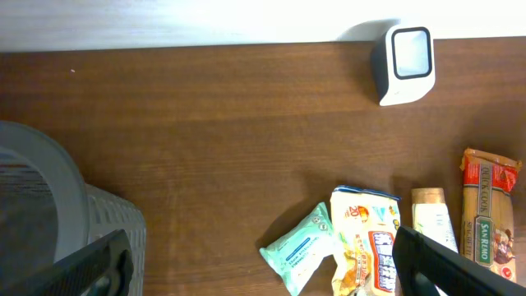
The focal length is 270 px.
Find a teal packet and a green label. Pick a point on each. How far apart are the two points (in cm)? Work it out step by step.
Teal packet: at (294, 254), depth ≈ 41.3 cm
Green label: at (485, 223), depth ≈ 44.4 cm
Gap in the image plane ≈ 32.7 cm
Depth gap = 44.4 − 41.3 = 3.1 cm
Distance = √(gap in the image plane² + depth gap²) = √(32.7² + 3.1²) = 32.8 cm
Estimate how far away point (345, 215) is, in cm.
41.6
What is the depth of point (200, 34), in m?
0.49
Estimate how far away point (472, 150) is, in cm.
49.8
